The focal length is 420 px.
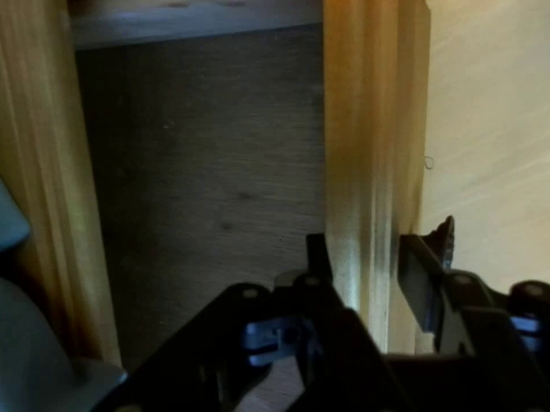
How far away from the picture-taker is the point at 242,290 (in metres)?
0.120

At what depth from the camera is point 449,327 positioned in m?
0.111

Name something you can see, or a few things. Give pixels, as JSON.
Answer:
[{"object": "dark knob", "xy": [444, 240]}]

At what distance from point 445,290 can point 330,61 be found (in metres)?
0.085

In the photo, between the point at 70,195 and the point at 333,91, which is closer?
the point at 333,91

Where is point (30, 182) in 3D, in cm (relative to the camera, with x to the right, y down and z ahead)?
(-9.9, -0.9, 17.4)

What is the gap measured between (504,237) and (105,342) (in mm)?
377

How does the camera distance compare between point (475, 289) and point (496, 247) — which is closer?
point (475, 289)

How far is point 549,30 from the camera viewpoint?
36.7 centimetres

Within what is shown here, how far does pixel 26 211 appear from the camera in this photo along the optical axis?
0.177 m

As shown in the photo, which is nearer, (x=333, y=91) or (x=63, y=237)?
(x=333, y=91)

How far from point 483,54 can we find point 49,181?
385mm

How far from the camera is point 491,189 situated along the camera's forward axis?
41.0 cm

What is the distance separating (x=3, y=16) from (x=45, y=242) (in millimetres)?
88

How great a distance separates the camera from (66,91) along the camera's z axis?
17.0 centimetres

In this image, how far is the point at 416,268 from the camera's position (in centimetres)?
14.4

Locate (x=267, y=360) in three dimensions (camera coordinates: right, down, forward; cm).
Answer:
(-0.2, 4.4, 12.0)

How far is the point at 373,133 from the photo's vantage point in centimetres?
15.1
